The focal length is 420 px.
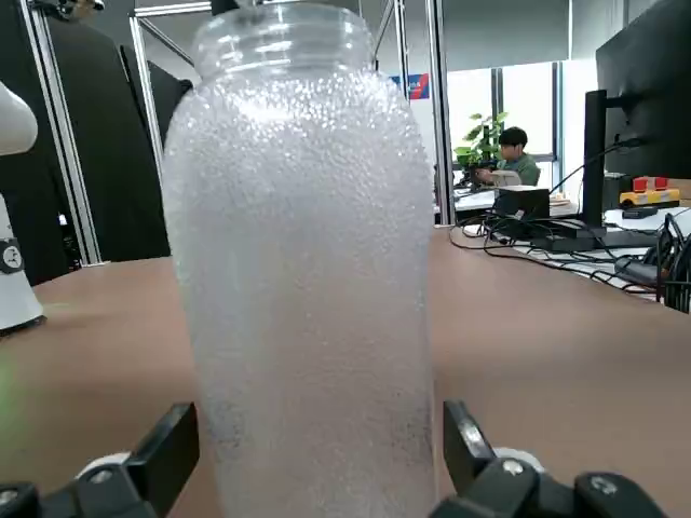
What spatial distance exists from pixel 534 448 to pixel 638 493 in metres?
0.22

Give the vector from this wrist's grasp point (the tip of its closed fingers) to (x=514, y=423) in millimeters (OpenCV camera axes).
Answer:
(136, 69, 160)

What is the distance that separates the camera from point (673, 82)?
70.4 cm

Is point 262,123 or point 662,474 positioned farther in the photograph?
point 662,474

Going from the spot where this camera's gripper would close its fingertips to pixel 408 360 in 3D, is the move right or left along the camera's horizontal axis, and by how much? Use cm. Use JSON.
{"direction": "right", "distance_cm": 2.7}

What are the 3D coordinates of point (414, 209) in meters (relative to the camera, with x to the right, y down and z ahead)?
(0.019, -0.015, 0.120)

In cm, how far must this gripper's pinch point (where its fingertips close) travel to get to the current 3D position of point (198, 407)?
27.6

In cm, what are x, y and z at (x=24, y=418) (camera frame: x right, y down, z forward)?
(-31.2, 15.2, 40.1)

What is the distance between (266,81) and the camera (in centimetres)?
10.5

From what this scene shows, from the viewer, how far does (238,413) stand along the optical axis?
0.12 metres

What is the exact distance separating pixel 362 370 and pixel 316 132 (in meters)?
0.07

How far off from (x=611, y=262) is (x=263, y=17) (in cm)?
77.9

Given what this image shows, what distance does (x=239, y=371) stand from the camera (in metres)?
0.12

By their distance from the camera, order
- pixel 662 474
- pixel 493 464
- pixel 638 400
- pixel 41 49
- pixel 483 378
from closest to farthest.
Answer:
pixel 493 464, pixel 662 474, pixel 638 400, pixel 483 378, pixel 41 49

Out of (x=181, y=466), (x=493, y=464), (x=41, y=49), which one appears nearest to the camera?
(x=493, y=464)

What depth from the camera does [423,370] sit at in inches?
5.26

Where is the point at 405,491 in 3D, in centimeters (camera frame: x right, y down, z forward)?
(1.8, 7.2, 12.9)

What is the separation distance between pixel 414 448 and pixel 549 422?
0.763 ft

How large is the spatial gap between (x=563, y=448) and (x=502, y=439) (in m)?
0.04

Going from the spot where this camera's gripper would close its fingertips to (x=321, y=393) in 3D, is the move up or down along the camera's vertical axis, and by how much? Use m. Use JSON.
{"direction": "up", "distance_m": 0.017}

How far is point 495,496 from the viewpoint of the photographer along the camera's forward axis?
87 mm

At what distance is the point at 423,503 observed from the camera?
5.32 inches

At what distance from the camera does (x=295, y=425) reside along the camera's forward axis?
11.8cm

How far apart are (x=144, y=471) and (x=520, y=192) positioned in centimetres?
104.6

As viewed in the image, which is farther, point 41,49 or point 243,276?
point 41,49

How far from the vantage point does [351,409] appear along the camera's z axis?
119 millimetres

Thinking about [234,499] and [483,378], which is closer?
[234,499]
